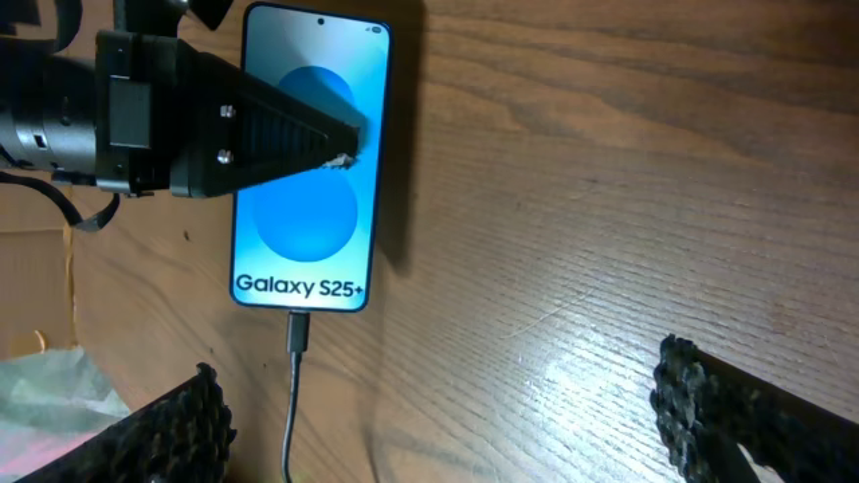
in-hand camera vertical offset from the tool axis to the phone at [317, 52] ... 6.6 centimeters up
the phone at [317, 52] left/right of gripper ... left
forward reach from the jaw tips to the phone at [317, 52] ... 17.1 centimeters
